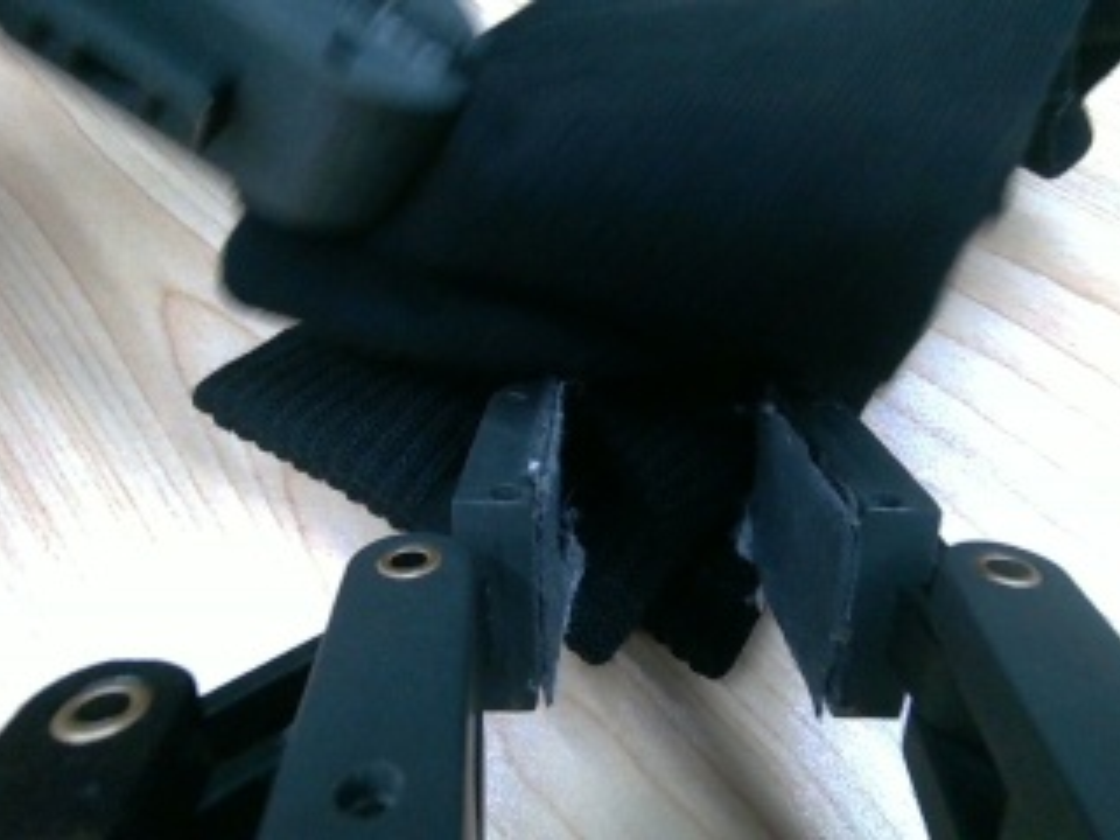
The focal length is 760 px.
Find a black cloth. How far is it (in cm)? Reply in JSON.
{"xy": [705, 197], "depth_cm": 7.5}
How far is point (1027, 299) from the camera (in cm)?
13.0
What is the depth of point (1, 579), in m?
0.116
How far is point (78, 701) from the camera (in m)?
0.055
